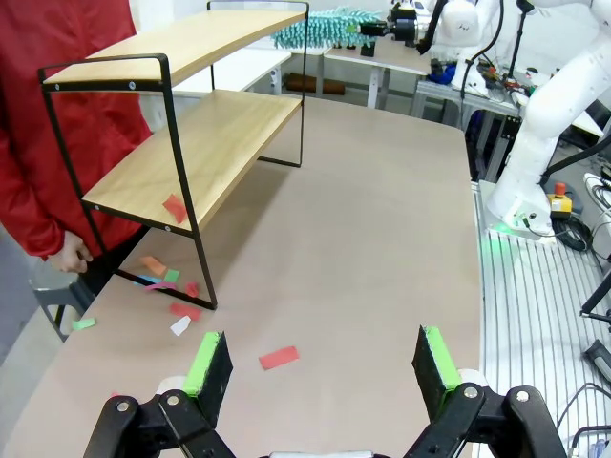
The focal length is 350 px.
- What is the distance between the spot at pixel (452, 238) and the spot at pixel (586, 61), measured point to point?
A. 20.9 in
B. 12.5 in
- A
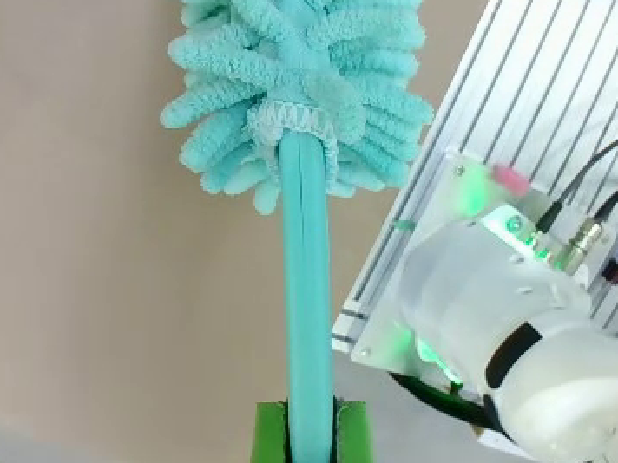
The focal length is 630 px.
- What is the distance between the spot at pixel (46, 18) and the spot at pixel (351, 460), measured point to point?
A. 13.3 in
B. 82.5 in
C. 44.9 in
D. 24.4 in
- A
